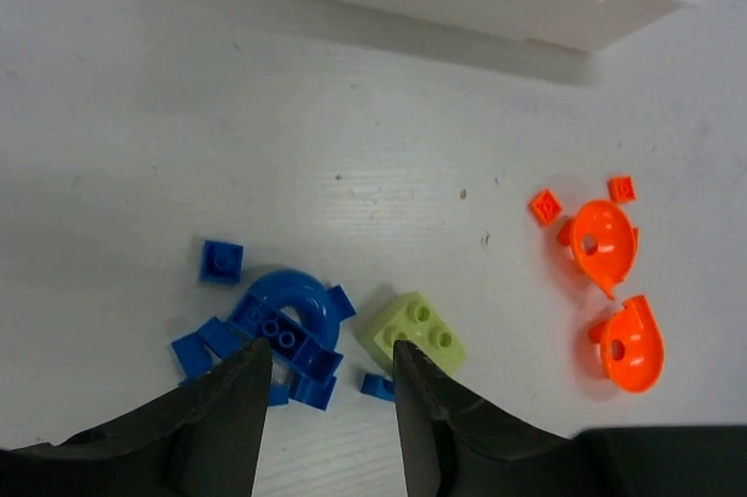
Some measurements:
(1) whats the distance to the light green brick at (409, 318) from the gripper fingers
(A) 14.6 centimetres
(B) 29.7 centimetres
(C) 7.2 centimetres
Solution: (C) 7.2 centimetres
